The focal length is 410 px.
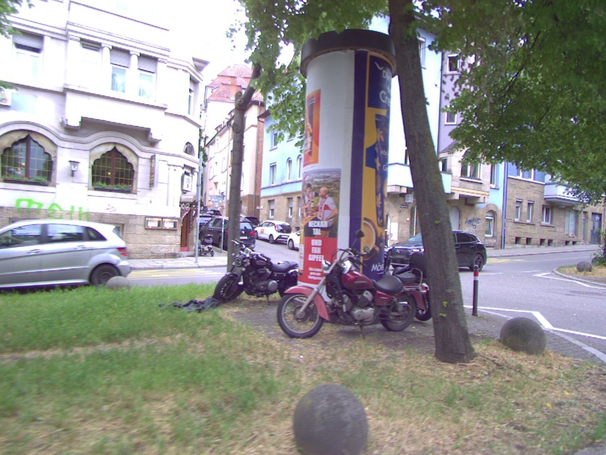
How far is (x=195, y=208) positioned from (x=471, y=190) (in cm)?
1958

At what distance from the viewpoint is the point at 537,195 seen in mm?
34818

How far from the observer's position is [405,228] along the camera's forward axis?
26.1m

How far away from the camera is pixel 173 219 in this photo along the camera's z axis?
1759 centimetres

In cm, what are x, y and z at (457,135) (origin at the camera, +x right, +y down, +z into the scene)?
(220, -127, 610)

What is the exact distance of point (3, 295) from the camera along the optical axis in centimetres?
673

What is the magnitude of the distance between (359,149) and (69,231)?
6.99 metres

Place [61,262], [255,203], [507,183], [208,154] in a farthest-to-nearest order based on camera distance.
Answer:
[208,154] > [255,203] > [507,183] > [61,262]

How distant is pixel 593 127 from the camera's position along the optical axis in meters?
5.34

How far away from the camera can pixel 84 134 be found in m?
15.6

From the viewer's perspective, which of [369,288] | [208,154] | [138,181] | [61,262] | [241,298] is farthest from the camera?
[208,154]

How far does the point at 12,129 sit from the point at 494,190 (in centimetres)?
2972

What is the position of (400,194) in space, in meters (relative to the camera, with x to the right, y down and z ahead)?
(5.91, -1.95, 25.71)

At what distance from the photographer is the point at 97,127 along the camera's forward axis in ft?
52.5

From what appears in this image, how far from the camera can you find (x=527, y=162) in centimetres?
590

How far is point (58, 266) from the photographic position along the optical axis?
28.8ft

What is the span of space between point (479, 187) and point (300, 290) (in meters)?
26.5

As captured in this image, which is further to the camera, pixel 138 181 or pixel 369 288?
pixel 138 181

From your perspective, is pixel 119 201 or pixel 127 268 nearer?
pixel 127 268

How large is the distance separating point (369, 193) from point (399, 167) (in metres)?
18.7

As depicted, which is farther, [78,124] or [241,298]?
[78,124]

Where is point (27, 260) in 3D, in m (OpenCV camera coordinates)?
(-5.85, 0.68, 8.45)

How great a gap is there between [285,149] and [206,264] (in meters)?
19.6
